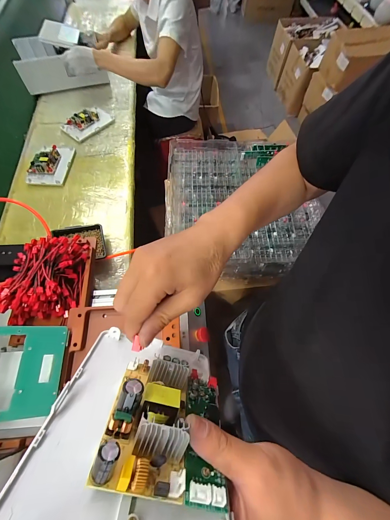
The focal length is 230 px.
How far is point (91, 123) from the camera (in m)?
0.894
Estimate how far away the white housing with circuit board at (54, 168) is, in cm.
80.3
